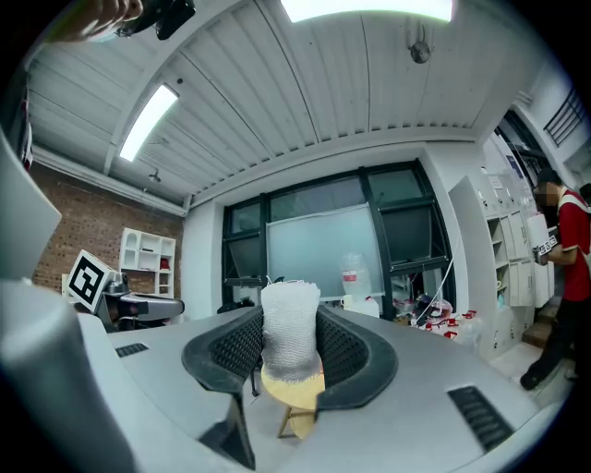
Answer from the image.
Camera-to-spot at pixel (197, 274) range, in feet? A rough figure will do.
About 7 feet.
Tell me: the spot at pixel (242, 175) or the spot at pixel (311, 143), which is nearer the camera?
The spot at pixel (311, 143).
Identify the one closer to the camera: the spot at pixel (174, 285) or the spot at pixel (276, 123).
The spot at pixel (276, 123).
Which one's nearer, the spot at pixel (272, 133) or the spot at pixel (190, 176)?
The spot at pixel (272, 133).
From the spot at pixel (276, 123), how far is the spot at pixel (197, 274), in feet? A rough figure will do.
About 9 feet.
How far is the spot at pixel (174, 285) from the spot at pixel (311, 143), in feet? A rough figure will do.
About 12 feet.
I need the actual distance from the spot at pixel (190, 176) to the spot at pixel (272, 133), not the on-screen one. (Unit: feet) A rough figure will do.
About 5 feet.
